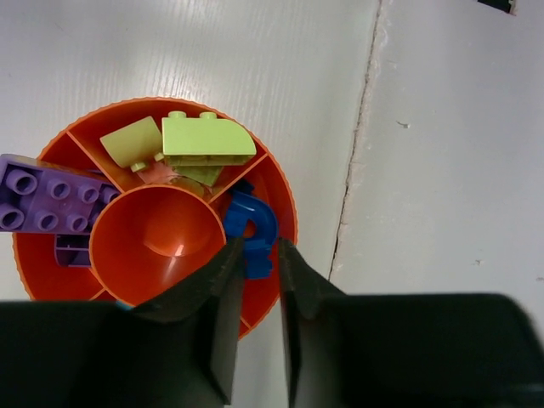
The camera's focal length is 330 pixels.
Someone told to hand over the right one of the round cup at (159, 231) and the purple brick at (49, 199), as seen in this photo, gives the round cup. Was that wrong? Answer: No.
Trading the positions of the round cup and the purple brick at (49, 199), which of them, the purple brick at (49, 199) or the round cup, moves to the left? Answer: The round cup.
